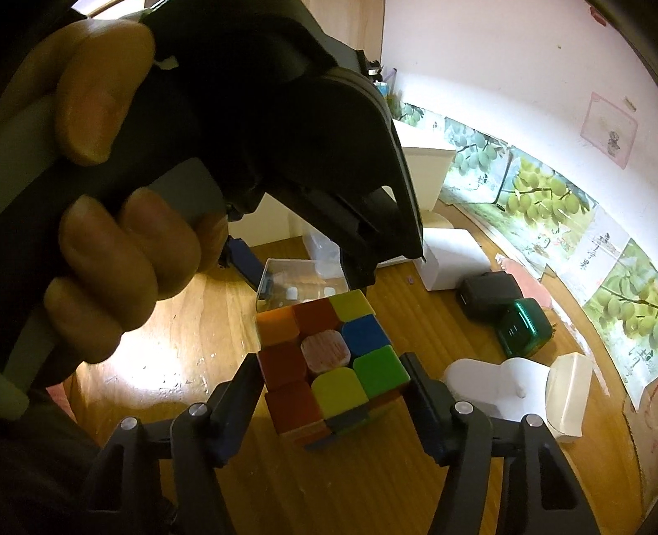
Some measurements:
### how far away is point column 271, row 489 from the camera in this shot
Around 0.095 metres

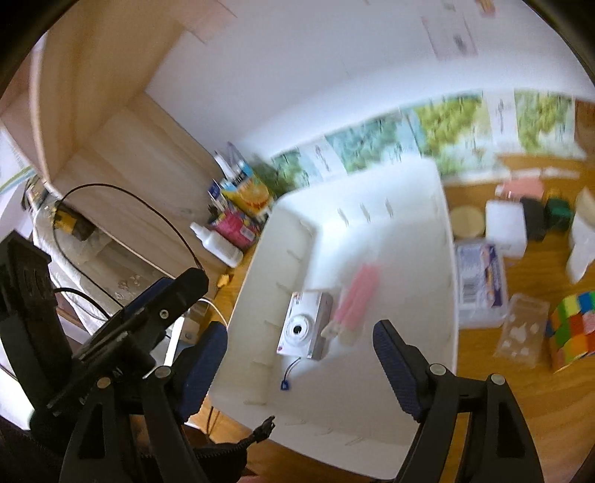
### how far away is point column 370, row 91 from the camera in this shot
Around 0.275 metres

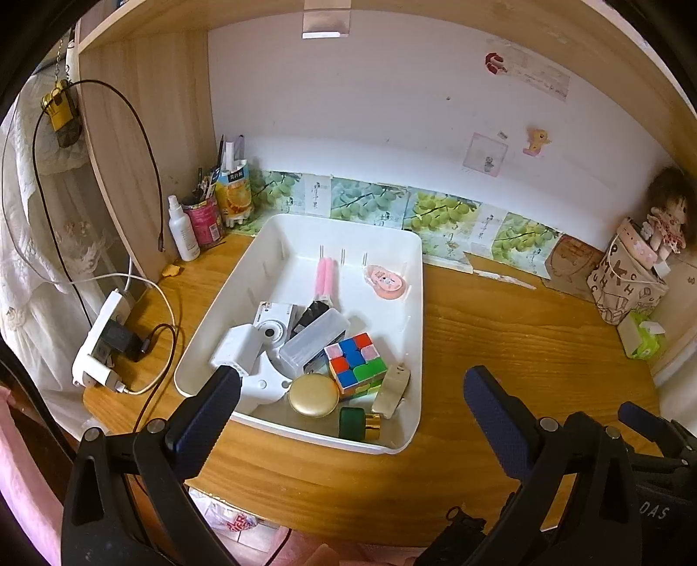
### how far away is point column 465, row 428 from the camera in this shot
Around 0.280 metres

